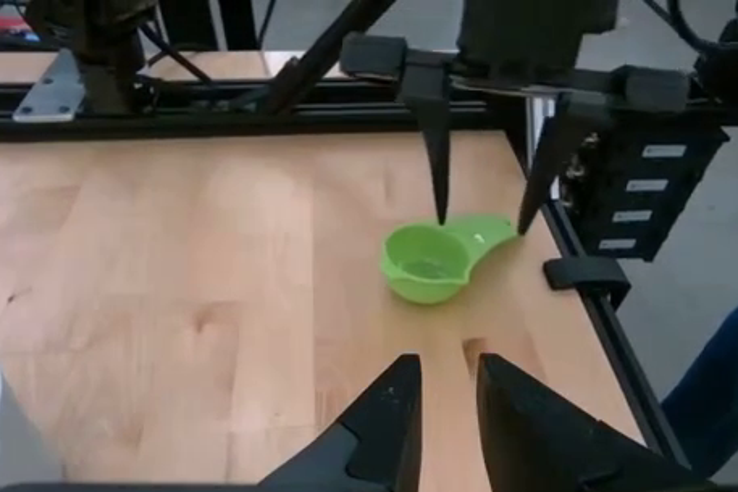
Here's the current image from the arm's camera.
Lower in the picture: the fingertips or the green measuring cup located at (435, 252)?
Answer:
the fingertips
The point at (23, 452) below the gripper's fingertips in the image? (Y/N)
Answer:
Y
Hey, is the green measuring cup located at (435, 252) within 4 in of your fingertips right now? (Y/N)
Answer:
N
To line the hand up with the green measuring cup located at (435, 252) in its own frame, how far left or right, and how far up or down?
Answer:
0.5 in right; 1.5 in down
